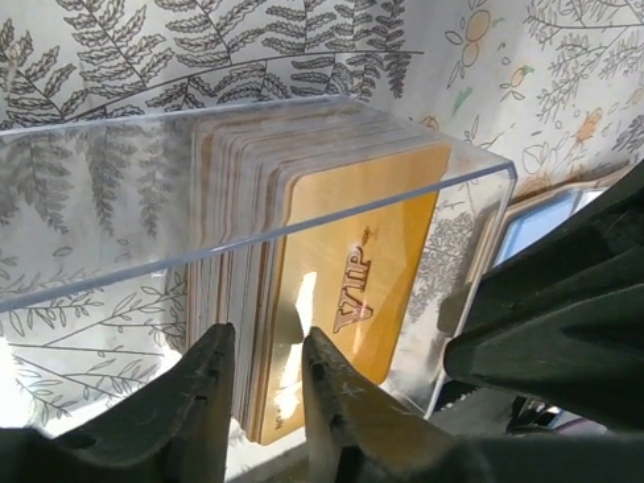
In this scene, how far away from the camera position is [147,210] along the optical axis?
152 millimetres

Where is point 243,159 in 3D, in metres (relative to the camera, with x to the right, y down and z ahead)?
(-0.019, -0.019, 0.134)

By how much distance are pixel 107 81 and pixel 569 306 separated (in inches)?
5.07

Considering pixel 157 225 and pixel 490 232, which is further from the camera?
pixel 490 232

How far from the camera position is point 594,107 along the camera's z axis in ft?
1.00

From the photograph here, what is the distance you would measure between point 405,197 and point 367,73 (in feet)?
0.19

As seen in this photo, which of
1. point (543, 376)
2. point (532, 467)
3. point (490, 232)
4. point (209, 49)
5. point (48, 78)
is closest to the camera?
point (532, 467)

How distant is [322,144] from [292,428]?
0.09 meters

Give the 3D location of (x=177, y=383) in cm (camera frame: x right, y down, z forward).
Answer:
(-2.6, 2.5, 9.7)

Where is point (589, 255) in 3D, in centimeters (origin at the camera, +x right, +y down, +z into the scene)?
(7.9, 0.4, 17.6)

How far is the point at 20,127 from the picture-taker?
121 mm

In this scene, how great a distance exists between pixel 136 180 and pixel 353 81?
7.7cm

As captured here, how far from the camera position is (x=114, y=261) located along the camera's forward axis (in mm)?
153

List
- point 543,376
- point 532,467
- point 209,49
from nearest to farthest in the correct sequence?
point 532,467 < point 209,49 < point 543,376

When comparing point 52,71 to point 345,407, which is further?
point 52,71

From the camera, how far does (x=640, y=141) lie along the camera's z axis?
0.37 m

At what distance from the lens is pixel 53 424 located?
165 millimetres

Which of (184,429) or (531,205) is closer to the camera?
(184,429)

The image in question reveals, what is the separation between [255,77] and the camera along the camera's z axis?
15.7cm

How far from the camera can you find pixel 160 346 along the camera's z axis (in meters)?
0.18

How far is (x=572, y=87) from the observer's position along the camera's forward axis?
0.28 meters

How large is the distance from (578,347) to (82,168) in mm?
139

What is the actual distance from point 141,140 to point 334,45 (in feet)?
0.21
